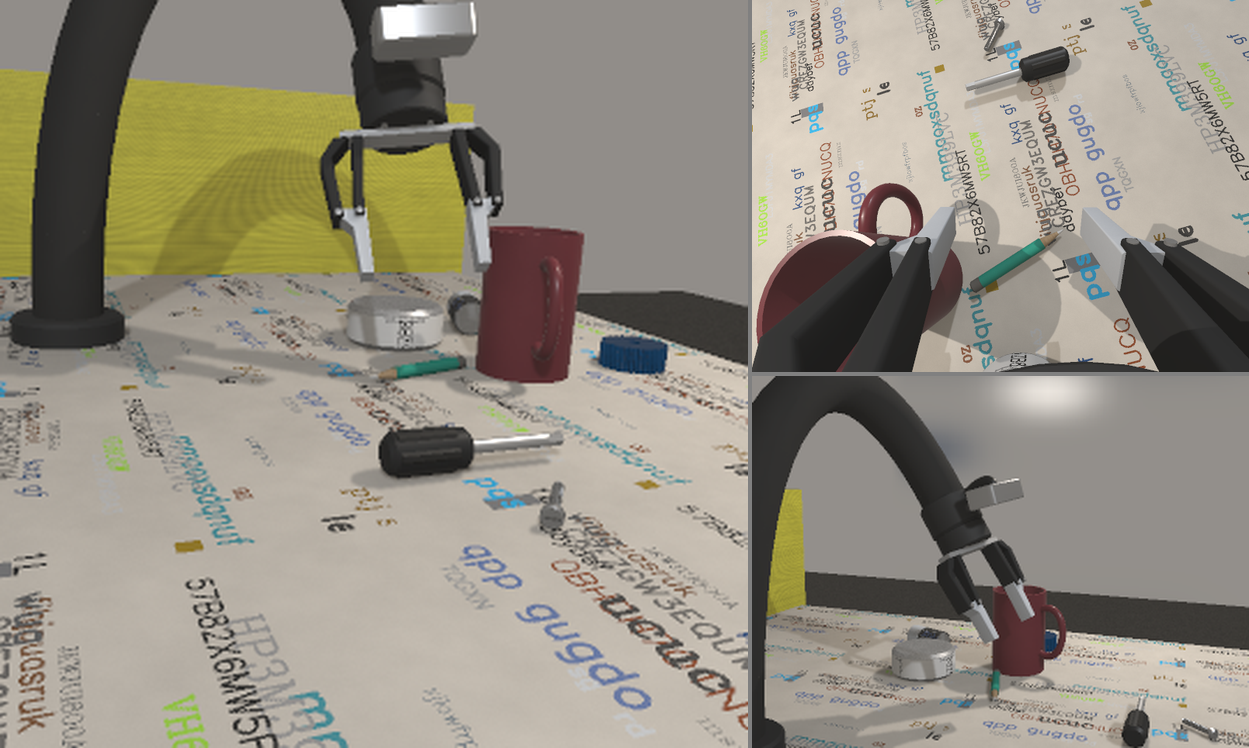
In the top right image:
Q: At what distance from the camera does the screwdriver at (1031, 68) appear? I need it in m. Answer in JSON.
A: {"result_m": 0.242}
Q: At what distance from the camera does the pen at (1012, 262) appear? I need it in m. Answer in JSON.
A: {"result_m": 0.208}
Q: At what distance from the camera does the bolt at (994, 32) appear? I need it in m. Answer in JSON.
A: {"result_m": 0.274}
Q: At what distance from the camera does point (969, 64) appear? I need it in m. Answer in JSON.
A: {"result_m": 0.277}
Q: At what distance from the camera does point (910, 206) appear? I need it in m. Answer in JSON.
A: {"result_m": 0.197}
